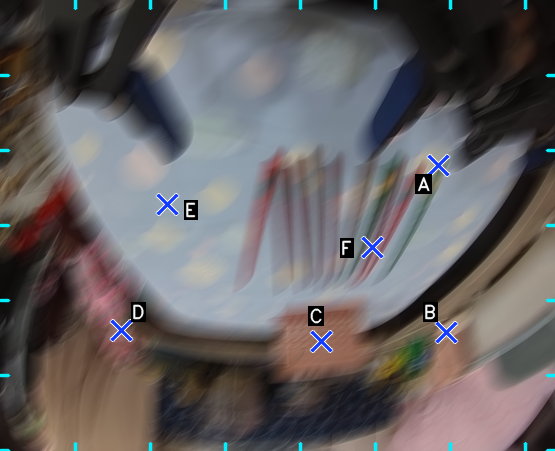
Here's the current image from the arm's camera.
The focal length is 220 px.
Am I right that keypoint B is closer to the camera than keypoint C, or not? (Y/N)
N
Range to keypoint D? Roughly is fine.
Close to 29 in.
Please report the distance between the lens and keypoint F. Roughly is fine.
Close to 12 in.
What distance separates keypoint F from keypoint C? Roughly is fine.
Estimated: 10 in.
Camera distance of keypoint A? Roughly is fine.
Depth: 8 in.
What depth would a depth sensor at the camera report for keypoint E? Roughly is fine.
About 9 in.
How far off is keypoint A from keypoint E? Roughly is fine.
Estimated: 12 in.
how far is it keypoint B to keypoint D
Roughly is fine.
It's about 53 in.
